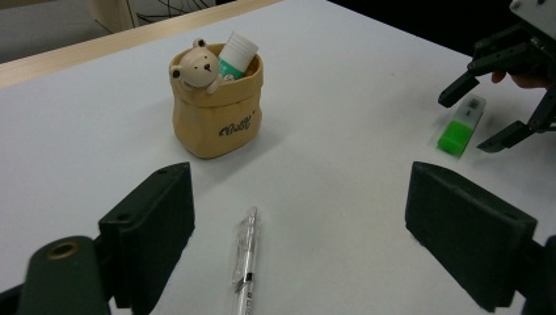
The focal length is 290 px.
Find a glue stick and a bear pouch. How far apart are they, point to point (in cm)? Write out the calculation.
Glue stick: at (238, 53), depth ~ 23.6 cm
Bear pouch: at (217, 118), depth ~ 23.4 cm
Difference across the image ~ 5.7 cm
Depth difference = 23.6 - 23.4 = 0.2 cm
Straight-line distance = sqrt(difference across the image**2 + depth difference**2) = sqrt(5.7**2 + 0.2**2) = 5.7 cm
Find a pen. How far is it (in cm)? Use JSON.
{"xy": [241, 281], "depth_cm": 18.8}
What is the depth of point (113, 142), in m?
0.270
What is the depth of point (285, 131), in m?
0.302
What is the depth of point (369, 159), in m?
0.287
